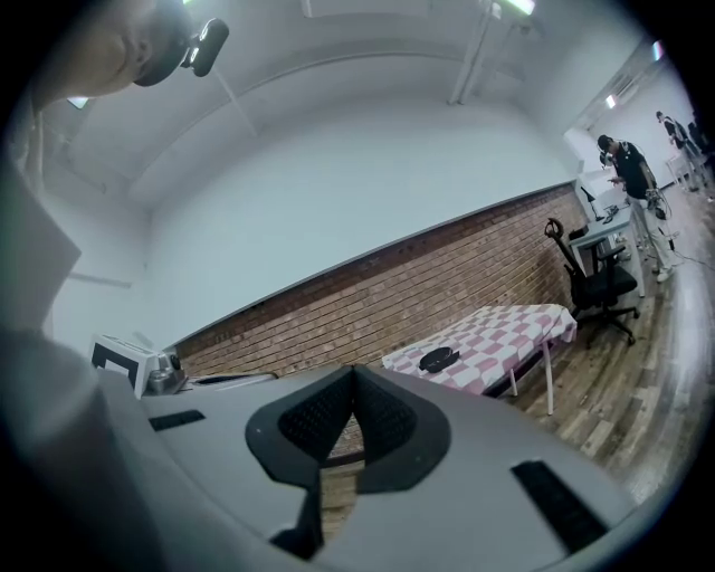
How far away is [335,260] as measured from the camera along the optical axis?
3.334ft

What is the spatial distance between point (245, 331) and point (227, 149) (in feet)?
5.328

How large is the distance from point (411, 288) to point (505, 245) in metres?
0.940

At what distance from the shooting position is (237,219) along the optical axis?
103.2cm

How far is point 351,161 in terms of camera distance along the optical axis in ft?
3.596

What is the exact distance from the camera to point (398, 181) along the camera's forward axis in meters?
1.078

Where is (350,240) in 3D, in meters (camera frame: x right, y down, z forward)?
(-0.053, -0.266, 1.028)

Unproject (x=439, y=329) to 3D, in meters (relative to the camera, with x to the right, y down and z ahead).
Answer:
(0.552, 0.310, 1.073)

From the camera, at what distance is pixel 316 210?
104.8 centimetres

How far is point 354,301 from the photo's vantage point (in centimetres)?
112.2

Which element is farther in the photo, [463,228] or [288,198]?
[463,228]

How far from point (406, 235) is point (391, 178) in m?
0.452

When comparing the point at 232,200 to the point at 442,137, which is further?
the point at 442,137

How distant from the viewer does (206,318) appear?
100.1 centimetres

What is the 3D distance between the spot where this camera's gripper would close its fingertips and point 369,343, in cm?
103.5

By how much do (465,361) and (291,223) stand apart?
1.214 metres

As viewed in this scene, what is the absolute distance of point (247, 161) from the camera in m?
1.056

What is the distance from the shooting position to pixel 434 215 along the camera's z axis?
1043 mm

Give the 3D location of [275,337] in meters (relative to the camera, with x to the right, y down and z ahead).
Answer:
(-0.594, 0.387, 1.106)

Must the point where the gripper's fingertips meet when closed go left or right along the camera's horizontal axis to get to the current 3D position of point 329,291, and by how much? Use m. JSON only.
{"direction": "left", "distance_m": 0.195}

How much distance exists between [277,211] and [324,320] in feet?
2.653

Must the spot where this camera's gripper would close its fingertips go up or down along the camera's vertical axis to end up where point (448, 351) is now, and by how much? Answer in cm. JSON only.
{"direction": "down", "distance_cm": 25.5}

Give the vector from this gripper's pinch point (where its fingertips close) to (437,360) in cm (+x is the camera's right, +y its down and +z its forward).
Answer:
(35.2, 28.4, 56.2)

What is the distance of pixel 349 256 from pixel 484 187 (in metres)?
1.230

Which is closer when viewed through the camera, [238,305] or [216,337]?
[238,305]
